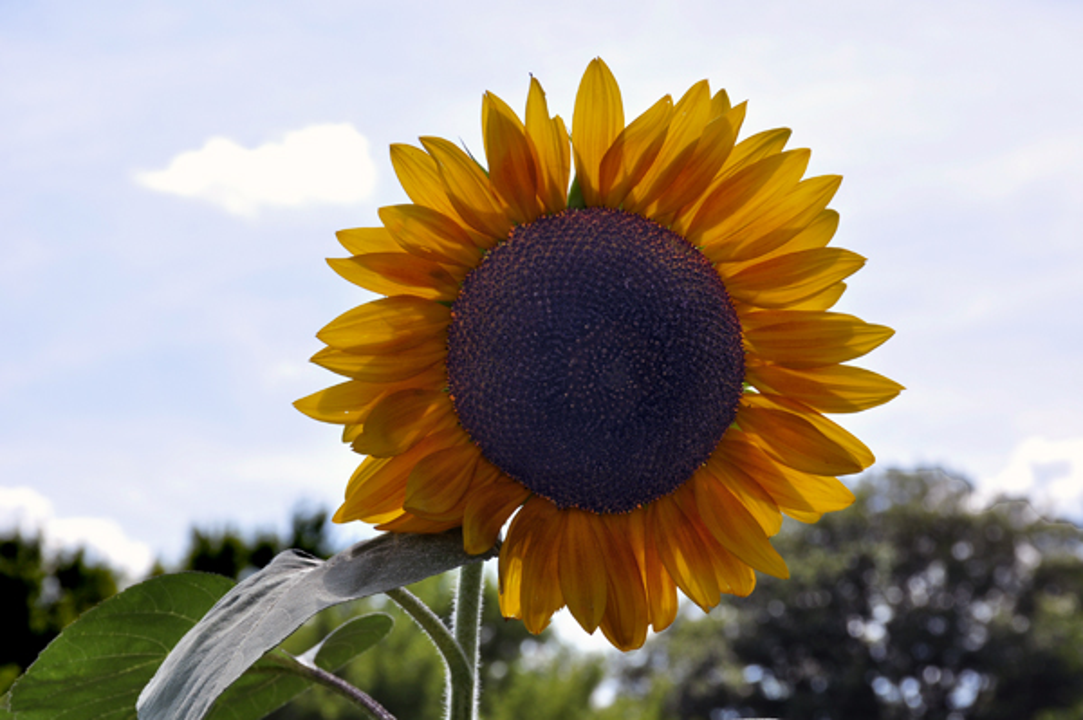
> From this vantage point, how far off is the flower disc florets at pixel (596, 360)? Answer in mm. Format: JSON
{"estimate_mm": 520}
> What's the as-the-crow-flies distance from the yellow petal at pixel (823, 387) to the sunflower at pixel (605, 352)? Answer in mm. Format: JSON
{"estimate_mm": 93}
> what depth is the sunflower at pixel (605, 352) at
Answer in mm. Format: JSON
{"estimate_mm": 520}
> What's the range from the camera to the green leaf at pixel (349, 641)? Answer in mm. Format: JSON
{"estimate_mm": 674}
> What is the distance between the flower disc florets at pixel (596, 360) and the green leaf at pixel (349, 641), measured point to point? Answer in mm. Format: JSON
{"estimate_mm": 233}
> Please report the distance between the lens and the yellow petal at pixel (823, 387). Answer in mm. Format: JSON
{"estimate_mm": 552}
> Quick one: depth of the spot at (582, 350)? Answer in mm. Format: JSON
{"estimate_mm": 518}
